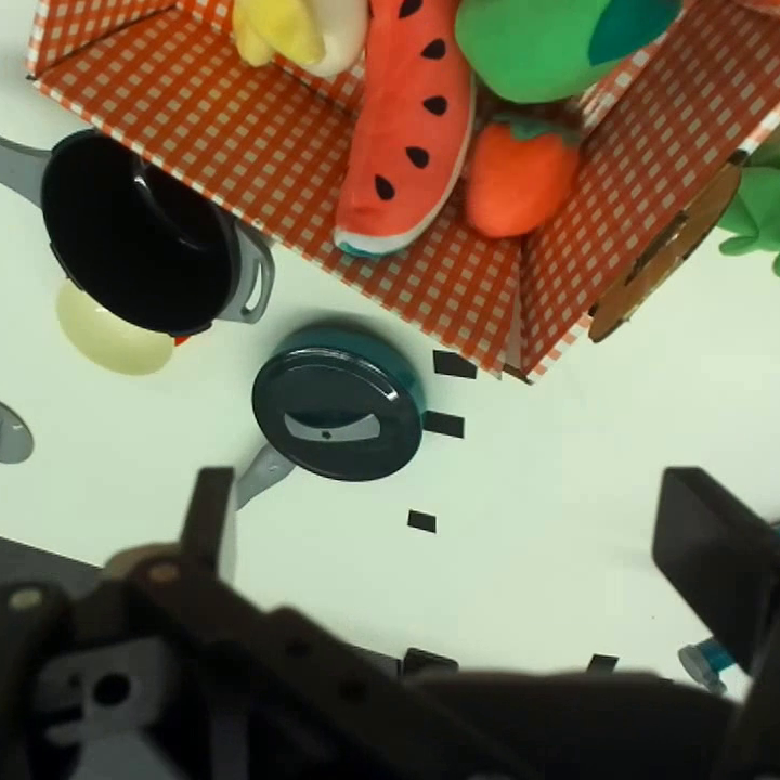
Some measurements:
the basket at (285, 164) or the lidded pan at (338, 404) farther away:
the lidded pan
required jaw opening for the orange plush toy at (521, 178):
1.9 in
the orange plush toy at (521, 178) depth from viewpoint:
14.1 in
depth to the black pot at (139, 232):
18.6 in
